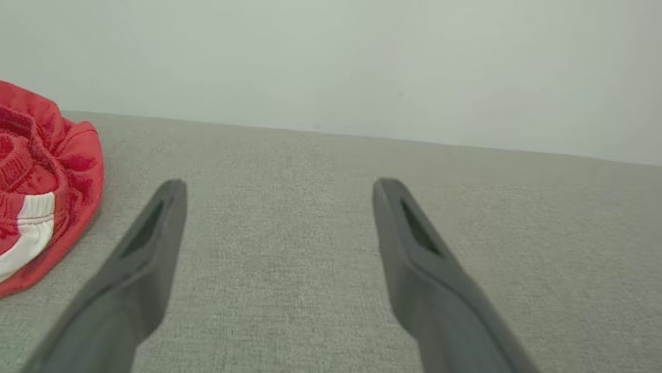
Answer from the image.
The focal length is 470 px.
<question>the depth at the spot at 121,215? I need it in cm. Number only.</question>
<answer>29.3</answer>
<question>The spot at 177,13 is how far from the spot at 69,24? I need it in cm. Number only.</question>
<answer>15.2</answer>
<question>Identify whichever of the spot at 177,13 and the spot at 6,293 lies farther from the camera.</question>
<answer>spot at 177,13</answer>
<question>Identify the one closer to the camera: the spot at 138,41 or the spot at 502,109.</question>
<answer>spot at 138,41</answer>
<question>Which one is deeper in the image, the spot at 563,41 or the spot at 69,24?</question>
<answer>spot at 563,41</answer>
